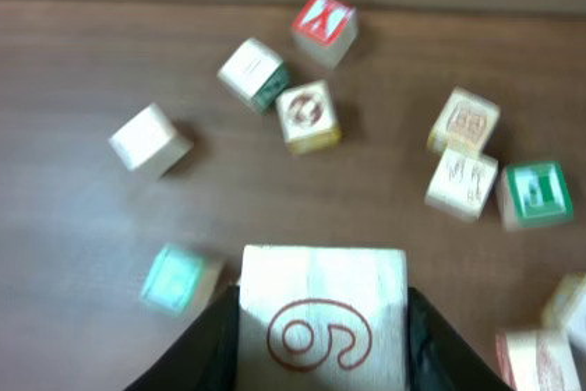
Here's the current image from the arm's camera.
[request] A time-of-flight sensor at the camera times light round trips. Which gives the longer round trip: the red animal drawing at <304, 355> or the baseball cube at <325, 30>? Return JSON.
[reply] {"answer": "the baseball cube"}
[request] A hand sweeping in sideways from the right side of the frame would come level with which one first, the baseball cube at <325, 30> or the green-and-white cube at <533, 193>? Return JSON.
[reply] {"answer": "the green-and-white cube"}
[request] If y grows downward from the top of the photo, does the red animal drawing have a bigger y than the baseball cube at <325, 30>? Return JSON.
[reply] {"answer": "yes"}
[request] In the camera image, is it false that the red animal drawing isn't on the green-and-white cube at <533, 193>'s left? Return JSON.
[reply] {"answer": "yes"}
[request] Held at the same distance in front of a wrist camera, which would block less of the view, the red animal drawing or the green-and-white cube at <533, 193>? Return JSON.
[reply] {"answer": "the red animal drawing"}
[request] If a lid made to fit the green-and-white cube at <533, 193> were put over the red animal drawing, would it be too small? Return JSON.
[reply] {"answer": "no"}
